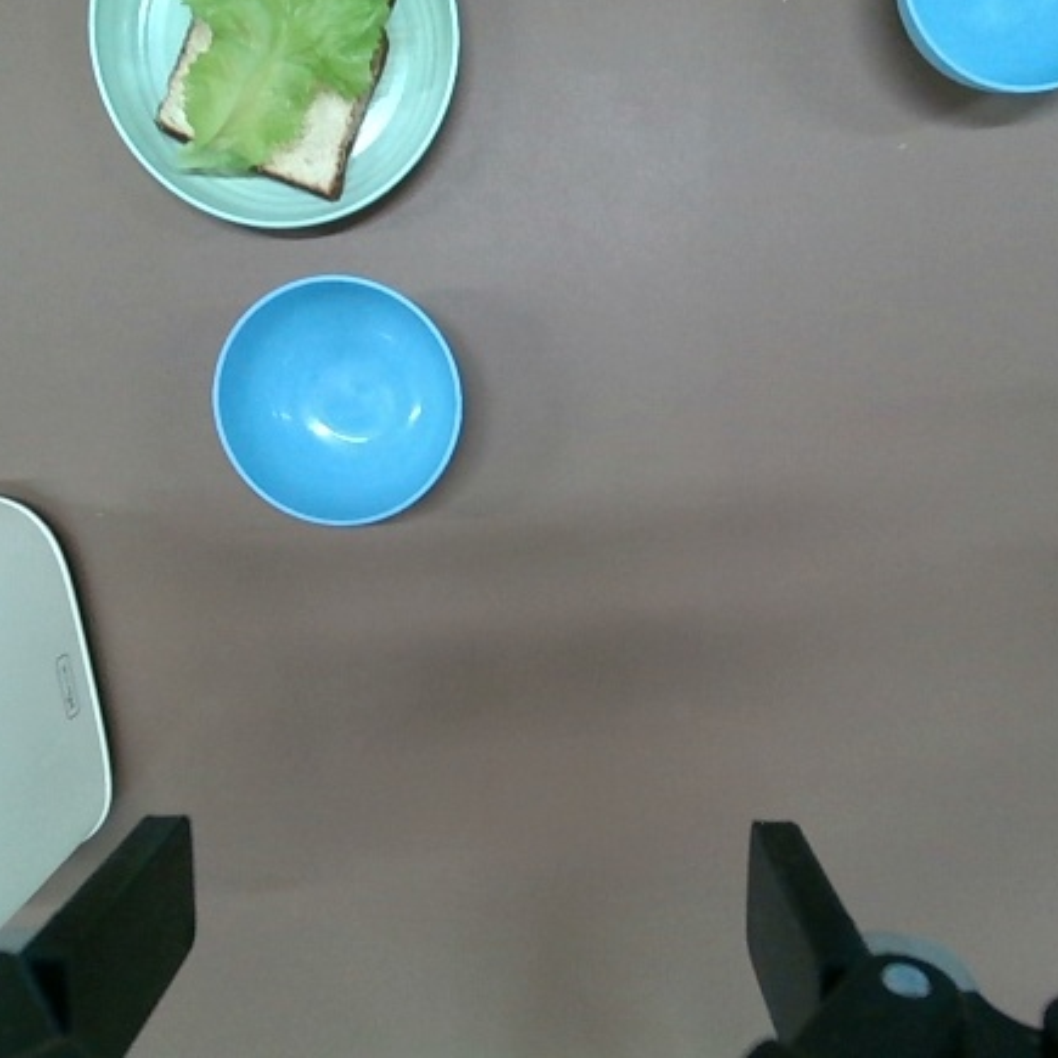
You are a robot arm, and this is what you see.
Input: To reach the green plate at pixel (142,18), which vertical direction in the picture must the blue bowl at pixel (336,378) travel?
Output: Up
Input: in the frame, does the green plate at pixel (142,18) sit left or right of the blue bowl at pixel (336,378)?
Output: Left
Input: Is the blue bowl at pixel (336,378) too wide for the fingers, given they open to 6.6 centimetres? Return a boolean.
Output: True
